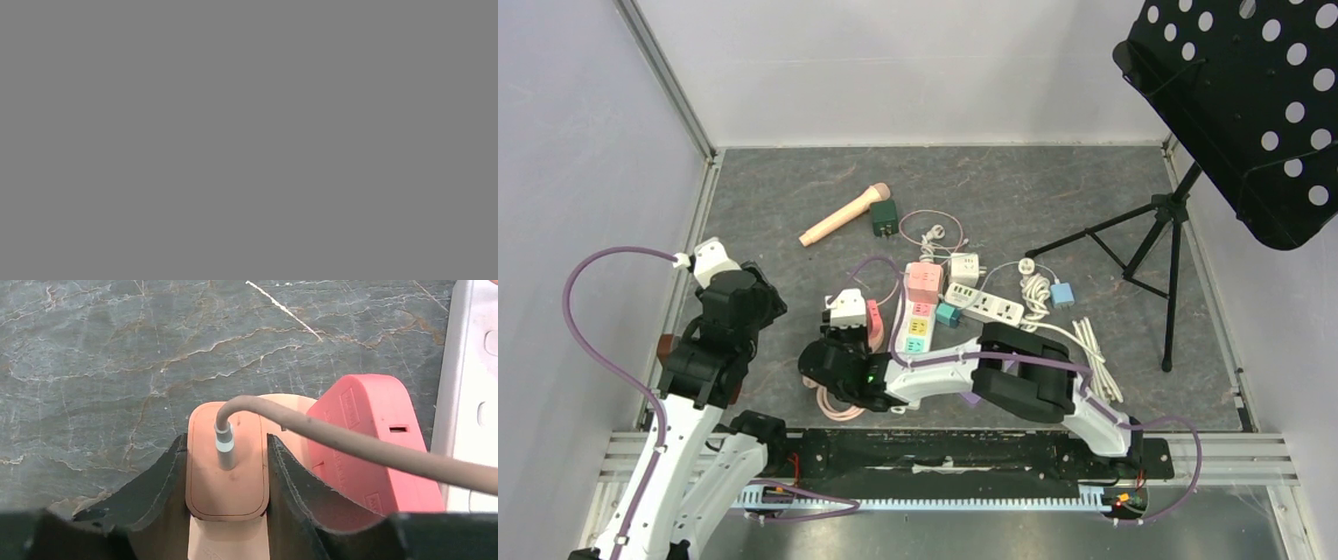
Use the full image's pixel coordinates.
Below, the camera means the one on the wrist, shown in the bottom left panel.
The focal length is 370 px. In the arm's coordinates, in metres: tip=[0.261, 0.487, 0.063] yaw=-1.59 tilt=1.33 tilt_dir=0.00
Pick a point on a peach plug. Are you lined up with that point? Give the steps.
Peach plug: at (227, 491)
Where the gripper would land if lowered straight down: (230, 443)
Error right in the picture ≈ 0.000 m
Error up in the picture ≈ -0.023 m
Picture right, in the arm's axes = (cos(yaw), sin(yaw)) = (cos(-1.59), sin(-1.59)) = (-0.019, -1.000)
Picture up, in the arm's axes = (-sin(yaw), cos(yaw)) = (1.000, -0.019)
Move = error right × picture right + error up × picture up = 0.000 × (-0.019, -1.000) + (-0.023) × (1.000, -0.019) = (-0.023, 0.000) m
Target = tip + move = (0.261, 0.487) + (-0.023, 0.000) = (0.238, 0.487) m
Distance to move = √((-0.023)² + 0.000²) = 0.023 m
Lined up (within 0.02 m)? 0.023 ≥ 0.02, so no
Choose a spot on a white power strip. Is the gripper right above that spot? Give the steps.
White power strip: at (473, 391)
Where the gripper would land if lowered straight down: (230, 443)
Error right in the picture ≈ 0.115 m
Error up in the picture ≈ 0.031 m
Picture right, in the arm's axes = (cos(yaw), sin(yaw)) = (cos(-1.59), sin(-1.59)) = (-0.019, -1.000)
Picture up, in the arm's axes = (-sin(yaw), cos(yaw)) = (1.000, -0.019)
Move = error right × picture right + error up × picture up = 0.115 × (-0.019, -1.000) + 0.031 × (1.000, -0.019) = (0.029, -0.116) m
Target = tip + move = (0.261, 0.487) + (0.029, -0.116) = (0.290, 0.371) m
Distance to move = √(0.029² + (-0.116)²) = 0.120 m
Lined up (within 0.02 m)? 0.120 ≥ 0.02, so no
